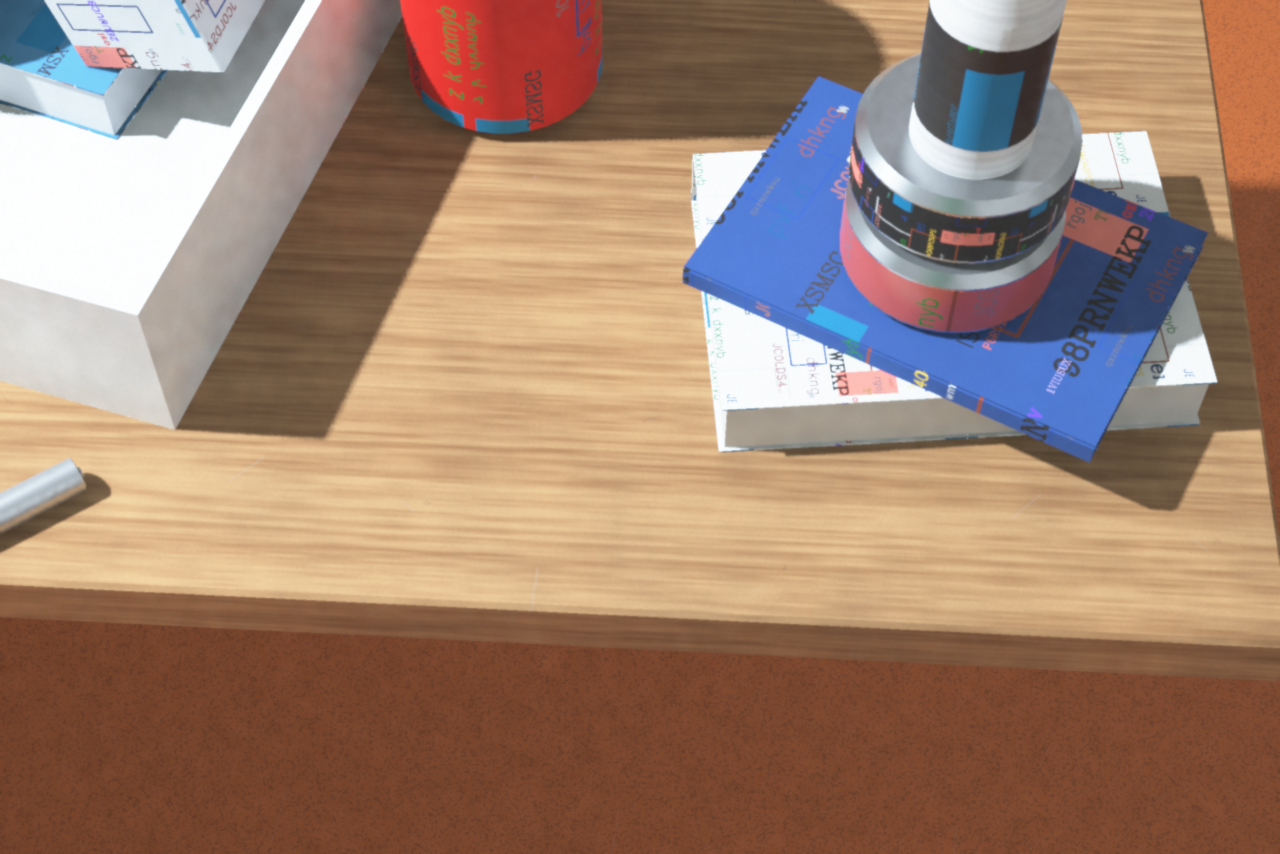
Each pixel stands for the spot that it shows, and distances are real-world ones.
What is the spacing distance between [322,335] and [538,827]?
628mm

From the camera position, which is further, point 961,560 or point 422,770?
point 422,770

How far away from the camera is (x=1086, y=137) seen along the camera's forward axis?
86.5cm

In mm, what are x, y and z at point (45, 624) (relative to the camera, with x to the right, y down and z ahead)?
(-428, 142, 1473)

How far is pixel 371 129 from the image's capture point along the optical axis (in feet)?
2.975

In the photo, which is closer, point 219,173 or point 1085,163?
point 219,173

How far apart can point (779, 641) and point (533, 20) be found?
276 millimetres

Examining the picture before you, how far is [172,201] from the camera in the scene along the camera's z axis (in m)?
0.879

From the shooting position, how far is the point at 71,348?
2.589 ft

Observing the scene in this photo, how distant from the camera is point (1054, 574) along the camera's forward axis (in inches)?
30.65

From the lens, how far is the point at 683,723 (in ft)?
4.691

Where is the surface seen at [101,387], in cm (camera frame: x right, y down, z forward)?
(-21.2, -1.6, 80.6)

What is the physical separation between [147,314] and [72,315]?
31mm

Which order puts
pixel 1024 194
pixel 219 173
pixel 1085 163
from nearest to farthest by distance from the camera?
1. pixel 1024 194
2. pixel 219 173
3. pixel 1085 163

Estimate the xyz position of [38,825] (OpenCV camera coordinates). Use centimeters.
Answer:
(-40.7, 27.0, 138.5)

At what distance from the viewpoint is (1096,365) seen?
786 millimetres

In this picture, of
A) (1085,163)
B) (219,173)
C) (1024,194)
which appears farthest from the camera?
(1085,163)

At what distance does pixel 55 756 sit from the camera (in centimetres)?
141.4

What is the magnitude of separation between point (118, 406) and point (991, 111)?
0.360m

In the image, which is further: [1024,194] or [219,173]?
[219,173]

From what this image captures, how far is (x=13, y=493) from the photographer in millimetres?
781

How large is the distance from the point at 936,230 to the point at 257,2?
1.044 ft

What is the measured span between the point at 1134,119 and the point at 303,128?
0.366 meters
